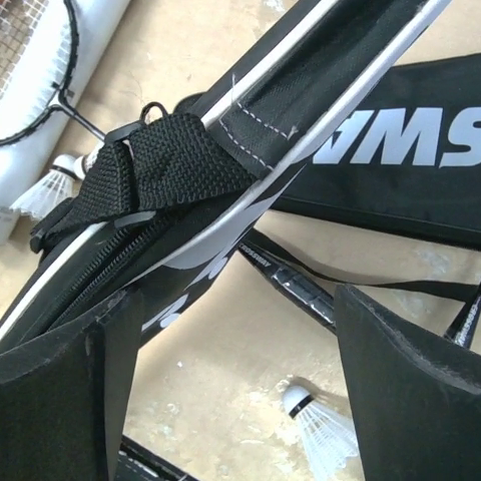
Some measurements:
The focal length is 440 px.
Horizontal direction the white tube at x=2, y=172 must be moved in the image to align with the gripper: right.
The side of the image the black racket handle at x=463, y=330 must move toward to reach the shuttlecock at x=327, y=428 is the left.
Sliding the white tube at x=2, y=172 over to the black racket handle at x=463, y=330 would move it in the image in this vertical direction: down.
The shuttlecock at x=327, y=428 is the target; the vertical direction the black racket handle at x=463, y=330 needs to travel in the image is down.
